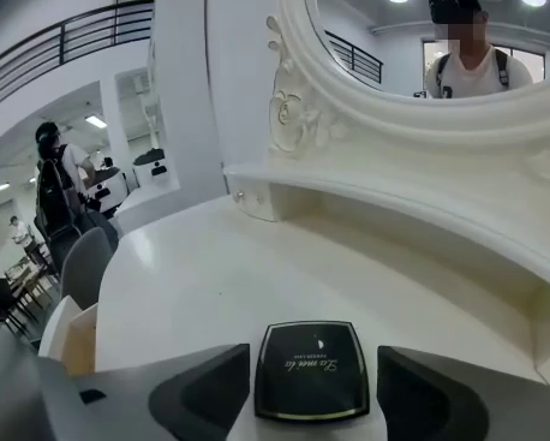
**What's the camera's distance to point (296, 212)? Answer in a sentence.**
Point (296, 212) is at a depth of 0.333 m.

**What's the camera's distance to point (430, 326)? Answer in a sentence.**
Point (430, 326) is at a depth of 0.100 m.

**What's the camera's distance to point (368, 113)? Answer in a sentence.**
Point (368, 113) is at a depth of 0.212 m.

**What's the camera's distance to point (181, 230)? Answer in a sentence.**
Point (181, 230) is at a depth of 0.375 m.

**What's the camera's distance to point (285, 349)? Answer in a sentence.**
Point (285, 349) is at a depth of 0.103 m.

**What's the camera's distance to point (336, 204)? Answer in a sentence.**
Point (336, 204) is at a depth of 0.318 m.

